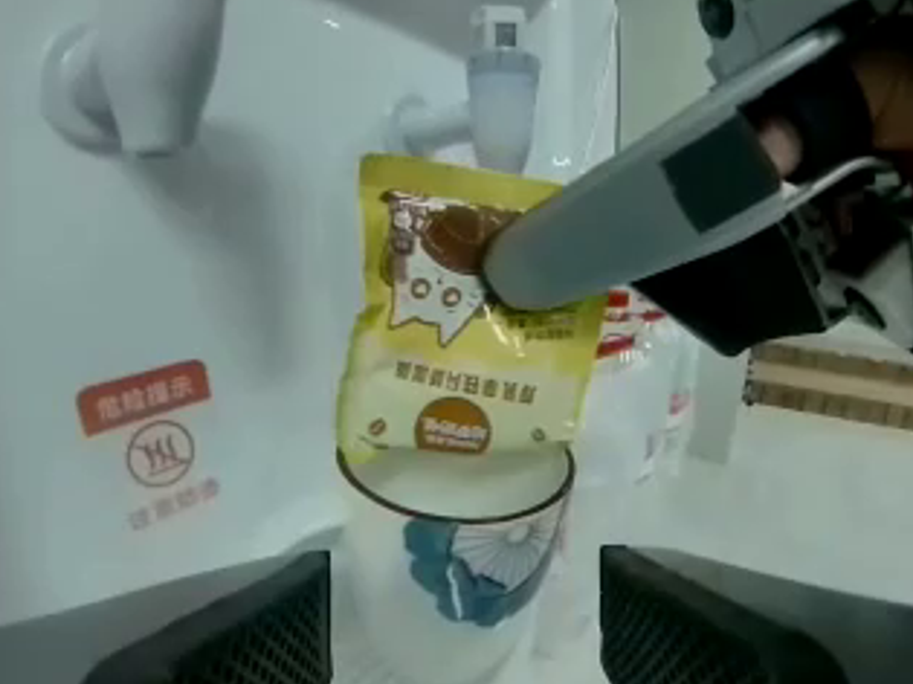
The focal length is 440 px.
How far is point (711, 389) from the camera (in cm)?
118.5
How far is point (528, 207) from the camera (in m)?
0.131
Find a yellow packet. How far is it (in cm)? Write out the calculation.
Pixel: (447, 372)
Opposite edges: (462, 452), (489, 172)
Span in pixels = √((489 − 462)² + (452 − 172)²) = 281 px
True span ≈ 8.9 cm
Depth = focal length × true span ÷ span in pixels = 440 × 8.9 ÷ 281 = 13.9 cm
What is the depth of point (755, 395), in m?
1.671
